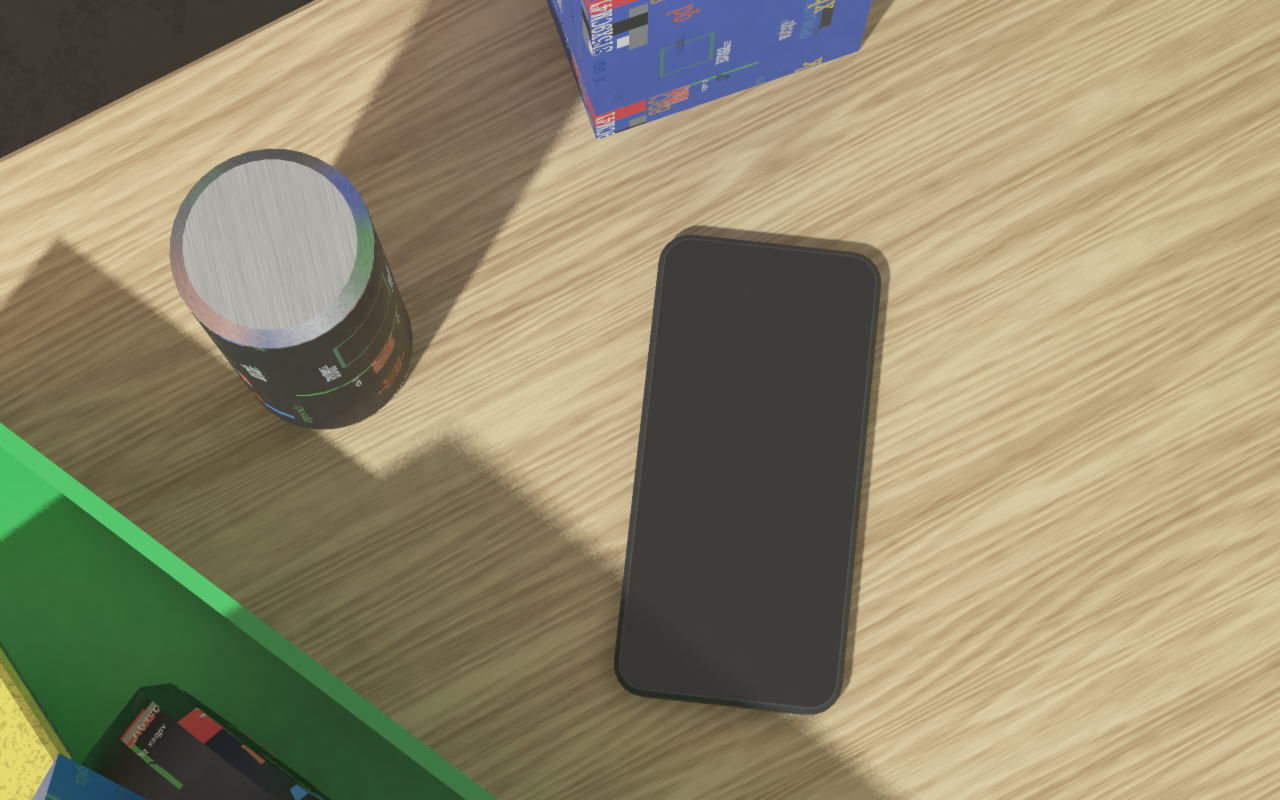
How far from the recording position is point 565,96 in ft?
2.815

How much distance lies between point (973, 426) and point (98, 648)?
27.1cm

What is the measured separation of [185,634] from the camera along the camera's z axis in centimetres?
82.5

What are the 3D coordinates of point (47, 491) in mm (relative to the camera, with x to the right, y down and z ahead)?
(-178, 28, 833)

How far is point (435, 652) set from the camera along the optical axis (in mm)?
827

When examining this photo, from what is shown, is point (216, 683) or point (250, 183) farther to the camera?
point (216, 683)

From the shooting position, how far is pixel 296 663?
75.2cm

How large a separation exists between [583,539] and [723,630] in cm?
5.1

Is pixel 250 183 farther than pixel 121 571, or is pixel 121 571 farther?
pixel 121 571

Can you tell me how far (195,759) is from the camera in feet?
2.416

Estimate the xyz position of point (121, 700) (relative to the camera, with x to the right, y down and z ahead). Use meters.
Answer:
(-0.154, 0.089, 0.822)

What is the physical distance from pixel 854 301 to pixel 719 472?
0.218 feet

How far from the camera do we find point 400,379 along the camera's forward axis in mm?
831

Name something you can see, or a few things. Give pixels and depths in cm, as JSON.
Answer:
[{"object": "can", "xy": [293, 287], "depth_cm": 71.0}]

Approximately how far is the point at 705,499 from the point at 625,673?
0.057m

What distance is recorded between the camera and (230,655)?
824 mm

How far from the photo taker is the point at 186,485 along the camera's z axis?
0.836 metres
